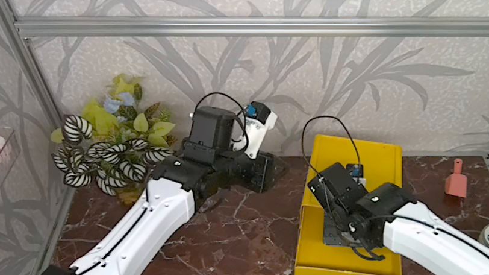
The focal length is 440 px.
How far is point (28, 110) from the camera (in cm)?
104.8
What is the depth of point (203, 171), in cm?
62.2
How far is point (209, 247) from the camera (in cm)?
104.8
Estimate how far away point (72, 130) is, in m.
0.906
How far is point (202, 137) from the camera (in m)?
0.662
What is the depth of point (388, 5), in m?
0.951
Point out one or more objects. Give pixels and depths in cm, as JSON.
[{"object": "pink plastic scoop", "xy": [456, 184], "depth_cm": 115.6}, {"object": "aluminium frame crossbar", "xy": [27, 29], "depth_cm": 95.2}]
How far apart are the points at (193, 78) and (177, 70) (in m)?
0.043
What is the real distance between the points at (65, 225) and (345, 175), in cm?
74.8
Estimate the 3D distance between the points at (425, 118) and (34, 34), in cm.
97.0
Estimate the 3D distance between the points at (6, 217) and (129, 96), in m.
0.375
